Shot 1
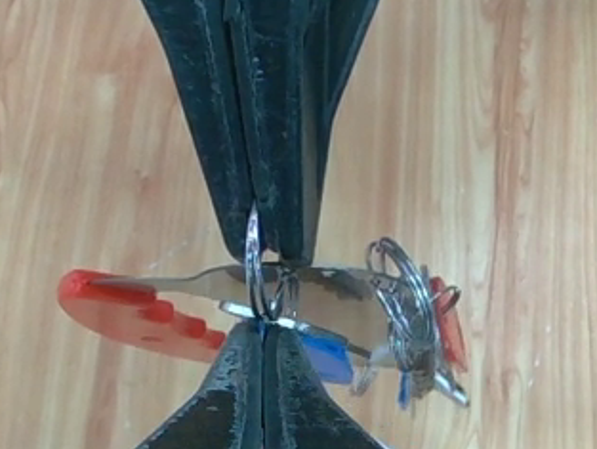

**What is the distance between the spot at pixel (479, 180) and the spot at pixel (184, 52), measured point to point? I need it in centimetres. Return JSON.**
{"result_cm": 33.9}

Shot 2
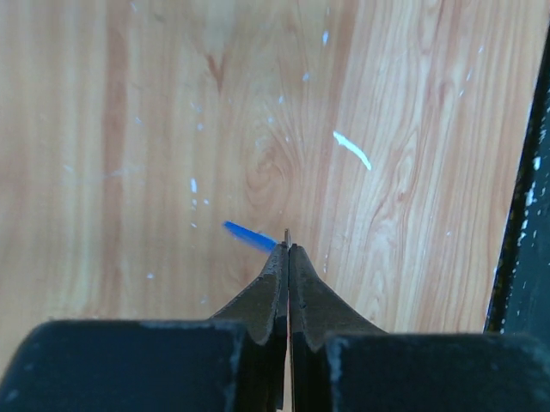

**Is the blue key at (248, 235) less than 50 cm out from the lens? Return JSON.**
{"result": true}

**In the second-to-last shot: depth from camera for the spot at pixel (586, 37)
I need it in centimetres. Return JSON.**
{"result_cm": 45.6}

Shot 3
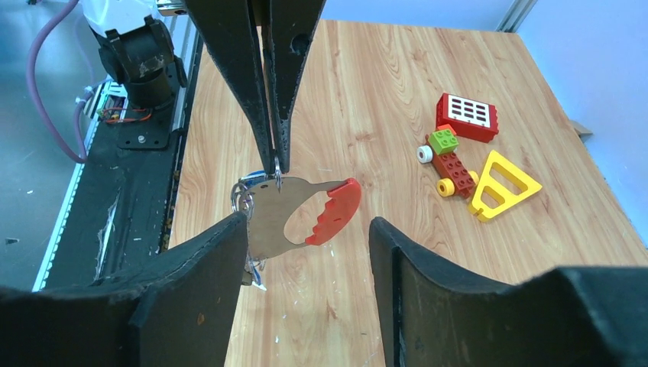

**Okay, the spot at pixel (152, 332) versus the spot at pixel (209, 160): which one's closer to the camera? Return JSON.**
{"result": "spot at pixel (152, 332)"}

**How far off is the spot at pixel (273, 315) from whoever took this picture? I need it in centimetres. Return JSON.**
{"result_cm": 39.2}

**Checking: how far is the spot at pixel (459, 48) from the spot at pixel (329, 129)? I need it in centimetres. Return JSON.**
{"result_cm": 38.9}

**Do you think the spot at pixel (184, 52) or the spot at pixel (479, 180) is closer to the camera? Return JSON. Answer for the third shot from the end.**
{"result": "spot at pixel (184, 52)"}

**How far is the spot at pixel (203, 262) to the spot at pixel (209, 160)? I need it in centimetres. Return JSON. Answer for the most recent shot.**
{"result_cm": 42.2}

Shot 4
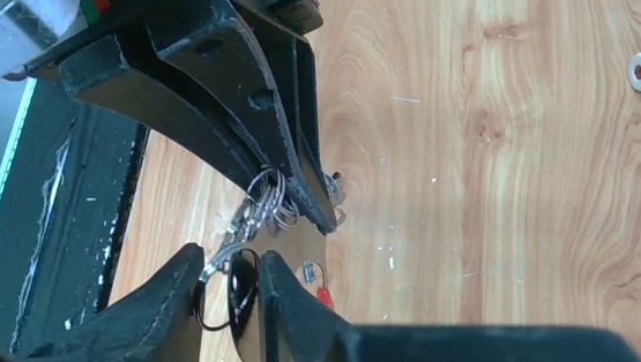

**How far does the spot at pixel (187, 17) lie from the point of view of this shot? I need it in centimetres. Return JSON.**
{"result_cm": 11.5}

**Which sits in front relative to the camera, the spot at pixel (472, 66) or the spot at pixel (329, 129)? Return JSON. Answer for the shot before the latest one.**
{"result": "spot at pixel (329, 129)"}

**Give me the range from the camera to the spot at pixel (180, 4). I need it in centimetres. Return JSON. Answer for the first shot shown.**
{"result_cm": 11.9}

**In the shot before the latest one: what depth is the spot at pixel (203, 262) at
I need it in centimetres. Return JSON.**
{"result_cm": 9.4}

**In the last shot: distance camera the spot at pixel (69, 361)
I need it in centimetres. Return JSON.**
{"result_cm": 6.3}

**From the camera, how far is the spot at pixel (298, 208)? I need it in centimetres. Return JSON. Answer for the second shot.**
{"result_cm": 24.7}

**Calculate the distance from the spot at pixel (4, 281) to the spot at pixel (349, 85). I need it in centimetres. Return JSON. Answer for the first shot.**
{"result_cm": 22.4}

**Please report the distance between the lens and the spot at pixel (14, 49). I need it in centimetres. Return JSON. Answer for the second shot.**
{"result_cm": 24.0}

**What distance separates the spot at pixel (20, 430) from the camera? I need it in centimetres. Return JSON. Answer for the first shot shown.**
{"result_cm": 43.8}

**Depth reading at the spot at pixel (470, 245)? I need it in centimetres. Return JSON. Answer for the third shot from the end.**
{"result_cm": 24.5}

